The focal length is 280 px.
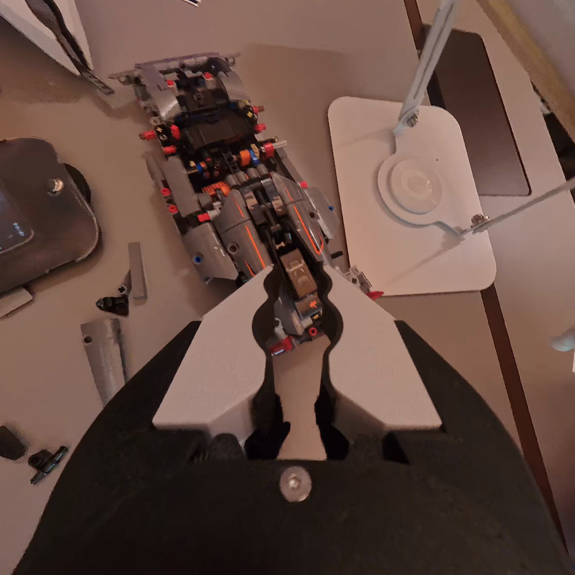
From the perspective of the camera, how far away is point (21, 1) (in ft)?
0.681

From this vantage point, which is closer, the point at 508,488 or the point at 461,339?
the point at 508,488

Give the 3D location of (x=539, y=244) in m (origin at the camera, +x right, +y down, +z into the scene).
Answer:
(0.296, -0.049, 0.311)

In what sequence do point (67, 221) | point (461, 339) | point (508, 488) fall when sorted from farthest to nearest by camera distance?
1. point (461, 339)
2. point (67, 221)
3. point (508, 488)

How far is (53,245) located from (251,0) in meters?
0.344

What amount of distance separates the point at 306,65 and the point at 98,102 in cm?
21.7

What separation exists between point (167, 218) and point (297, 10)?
0.304 meters

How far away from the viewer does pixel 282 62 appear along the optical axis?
31.0 centimetres

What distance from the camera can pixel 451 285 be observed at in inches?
10.72

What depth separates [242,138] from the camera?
0.770ft

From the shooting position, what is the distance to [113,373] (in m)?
0.200

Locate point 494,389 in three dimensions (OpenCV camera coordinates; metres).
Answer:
(0.201, 0.099, 0.255)

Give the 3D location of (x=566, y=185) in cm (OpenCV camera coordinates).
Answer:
(17.4, -6.3, 16.5)

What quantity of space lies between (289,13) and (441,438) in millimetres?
445

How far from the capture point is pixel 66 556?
1.69 inches

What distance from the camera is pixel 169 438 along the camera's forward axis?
61 mm

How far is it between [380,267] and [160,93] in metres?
0.232

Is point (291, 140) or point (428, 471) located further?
point (291, 140)

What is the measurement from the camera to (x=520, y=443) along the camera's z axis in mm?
246

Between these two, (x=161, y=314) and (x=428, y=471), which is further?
(x=161, y=314)

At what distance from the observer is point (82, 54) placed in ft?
0.789

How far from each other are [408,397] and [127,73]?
31.4 cm

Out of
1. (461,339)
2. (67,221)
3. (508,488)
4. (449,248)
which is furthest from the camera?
(449,248)
